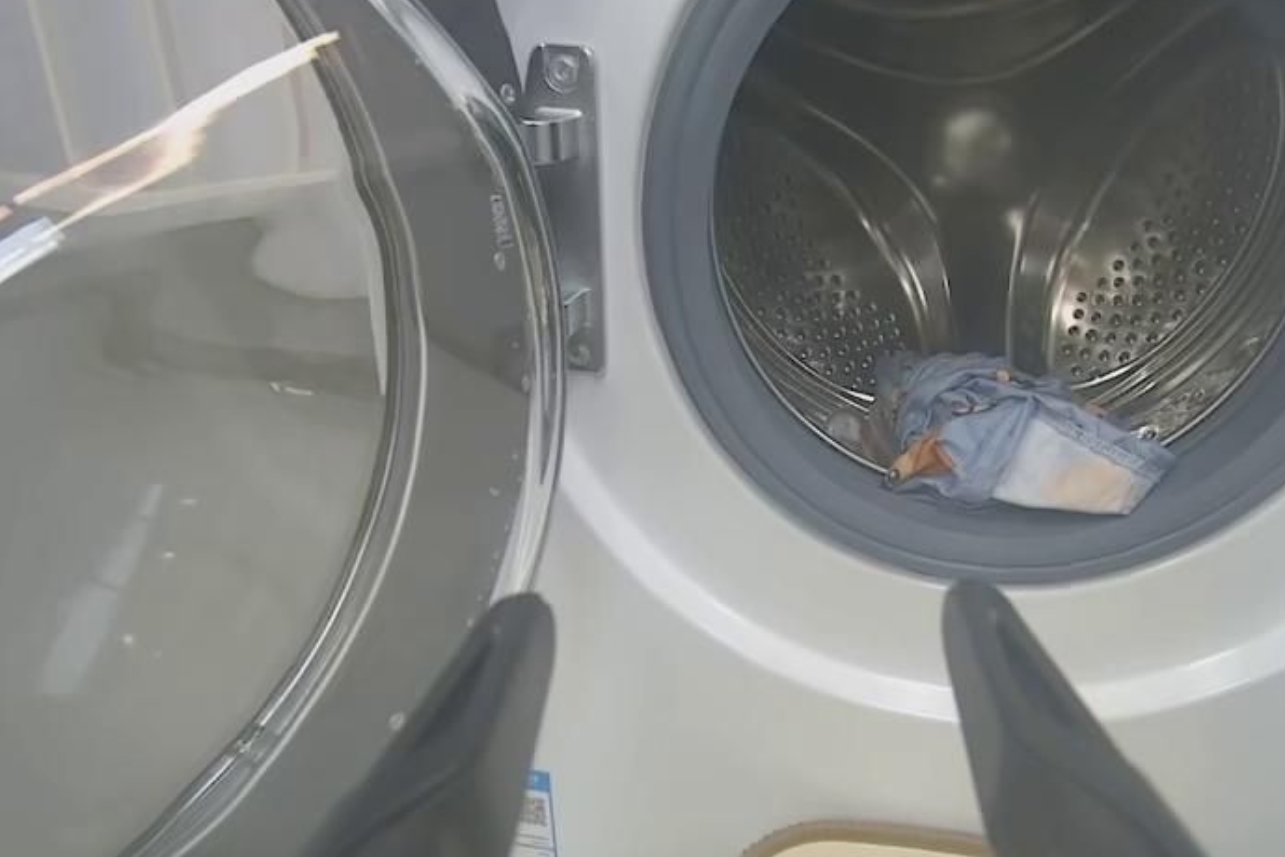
Judging from the image, the cloth at (x=991, y=429) is about 14 cm long.
The cloth at (x=991, y=429) measures 7 cm across.
